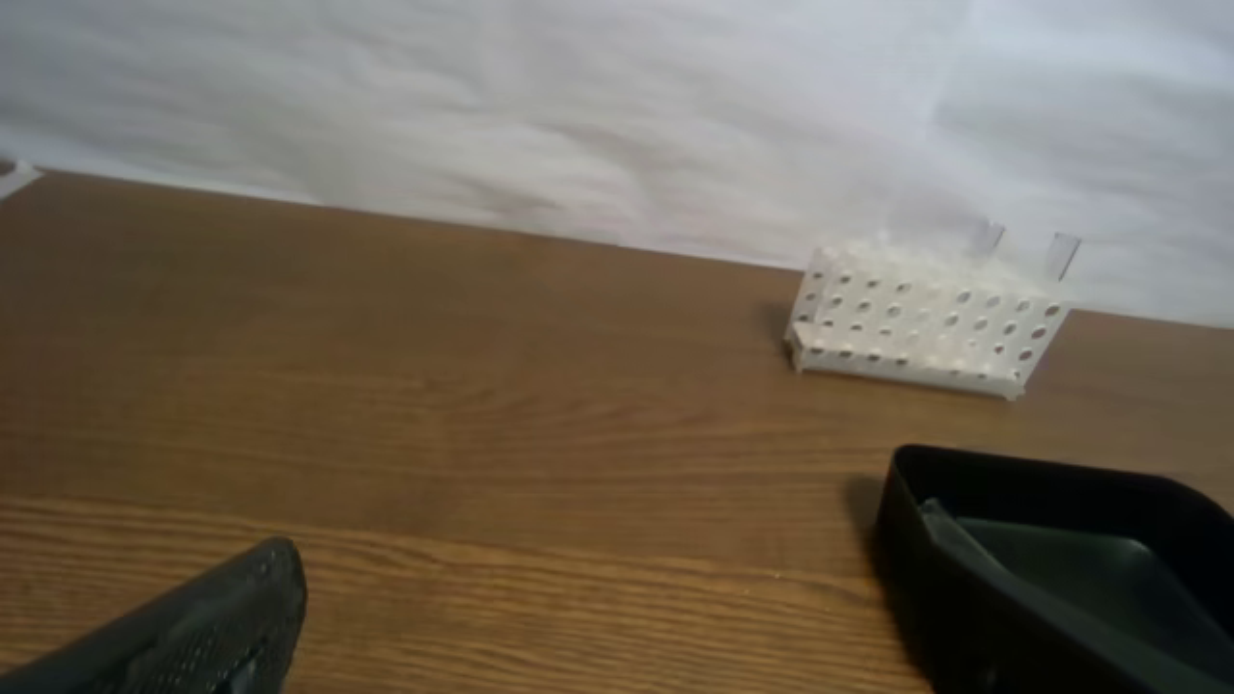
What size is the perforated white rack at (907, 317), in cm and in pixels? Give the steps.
Actual span ≈ 19.1 cm
Edges: (797, 302), (1054, 336)
Span in the image = √((1054 - 797)² + (336 - 302)²) = 259 px
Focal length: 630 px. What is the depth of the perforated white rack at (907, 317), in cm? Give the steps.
Distance = focal length · actual span / span in the image = 630 · 19.1 / 259 = 46.5 cm
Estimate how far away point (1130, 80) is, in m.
0.545
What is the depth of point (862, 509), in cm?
36.2
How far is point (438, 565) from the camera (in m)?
0.293
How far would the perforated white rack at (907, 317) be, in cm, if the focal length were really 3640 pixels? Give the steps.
Distance = focal length · actual span / span in the image = 3640 · 19.1 / 259 = 268.4 cm
